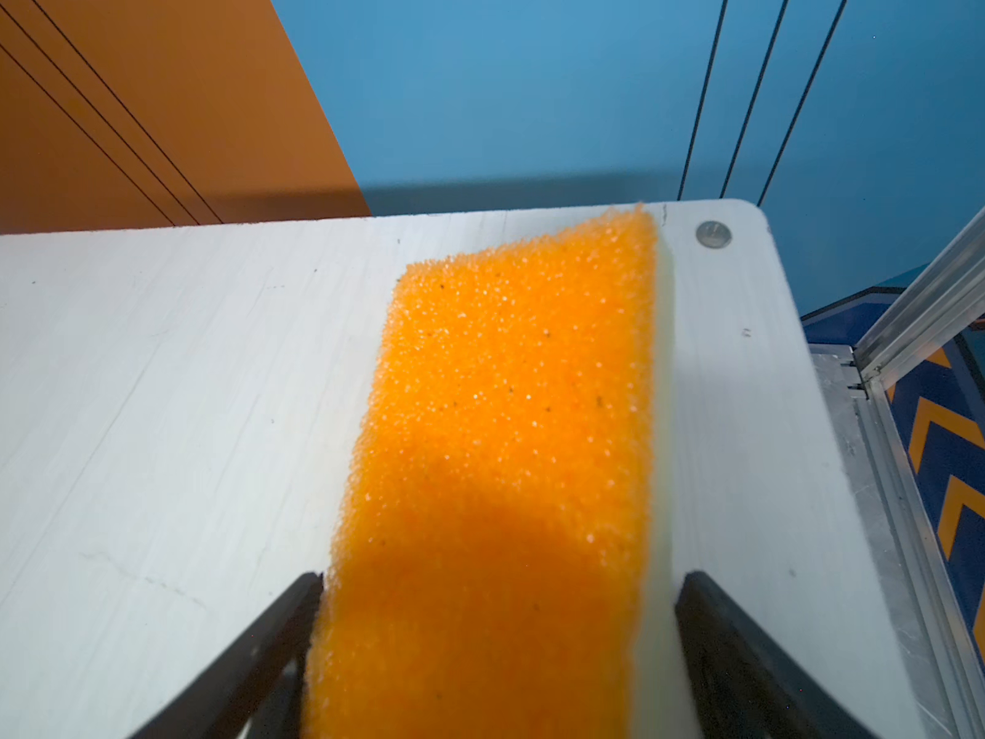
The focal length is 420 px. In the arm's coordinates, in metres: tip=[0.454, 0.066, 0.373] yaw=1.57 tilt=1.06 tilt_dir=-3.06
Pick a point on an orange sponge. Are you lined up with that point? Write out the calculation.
Orange sponge: pixel (507, 417)
Where the gripper would land, going straight down: (510, 600)
Gap right in the image ≈ 0.005 m
Gap up in the image ≈ 0.027 m
Image right, in the arm's axes = (cos(yaw), sin(yaw)) = (cos(1.57), sin(1.57)) = (0.001, 1.000)
Image up, in the arm's axes = (-sin(yaw), cos(yaw)) = (-1.000, 0.001)
Move = gap right · image right + gap up · image up = 0.005 · (0.001, 1.000) + 0.027 · (-1.000, 0.001) = (-0.027, 0.005) m
Goal = tip + move = (0.454, 0.066) + (-0.027, 0.005) = (0.427, 0.071) m
Length of the move = √((-0.027)² + 0.005²) = 0.027 m
Lined up (within 0.02 m)? 0.027 ≥ 0.02, so no
